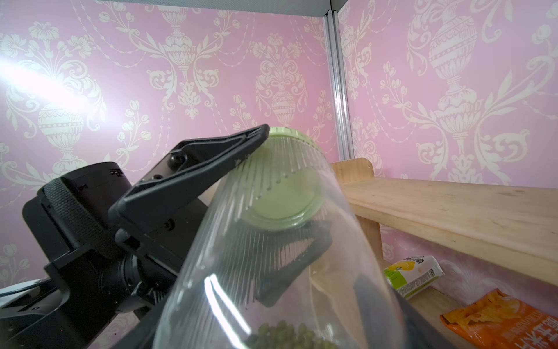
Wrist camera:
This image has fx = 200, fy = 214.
Operator: Measure the gap from the fingertips to the orange snack bag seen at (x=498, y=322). In cm, please.
Robot: 37.2 cm.
